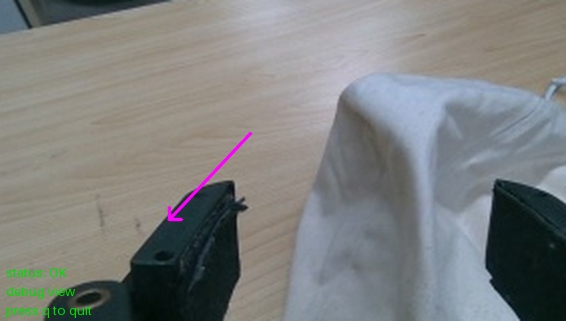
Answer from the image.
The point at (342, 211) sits 245 mm from the camera.
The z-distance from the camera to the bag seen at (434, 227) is 159 mm.
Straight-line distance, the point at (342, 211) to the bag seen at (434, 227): 89 mm.
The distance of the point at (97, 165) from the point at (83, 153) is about 18 mm.
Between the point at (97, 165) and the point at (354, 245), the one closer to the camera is the point at (354, 245).
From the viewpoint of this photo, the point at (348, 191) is 245 mm away.
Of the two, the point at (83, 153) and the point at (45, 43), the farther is the point at (45, 43).
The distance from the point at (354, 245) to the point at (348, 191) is 37 mm.
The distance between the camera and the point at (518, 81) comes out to 388 mm.
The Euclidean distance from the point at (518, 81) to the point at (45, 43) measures 451 mm.
